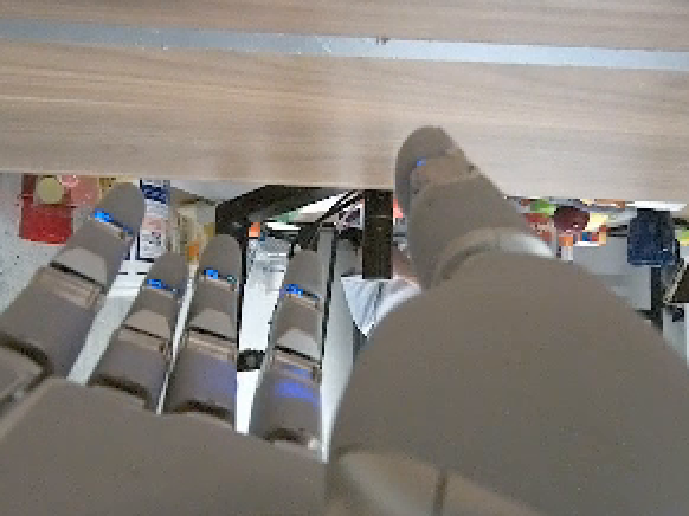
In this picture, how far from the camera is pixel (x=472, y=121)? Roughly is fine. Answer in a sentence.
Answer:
Its depth is about 38 cm.
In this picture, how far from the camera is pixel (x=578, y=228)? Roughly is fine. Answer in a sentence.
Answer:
Its depth is about 88 cm.
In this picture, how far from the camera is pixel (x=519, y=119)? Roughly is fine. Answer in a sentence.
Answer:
Its depth is about 37 cm.
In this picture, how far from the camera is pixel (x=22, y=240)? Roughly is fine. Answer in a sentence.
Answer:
Its depth is about 83 cm.
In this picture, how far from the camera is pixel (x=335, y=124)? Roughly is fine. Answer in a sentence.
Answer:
Its depth is about 38 cm.
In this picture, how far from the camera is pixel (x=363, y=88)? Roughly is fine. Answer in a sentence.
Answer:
Its depth is about 33 cm.
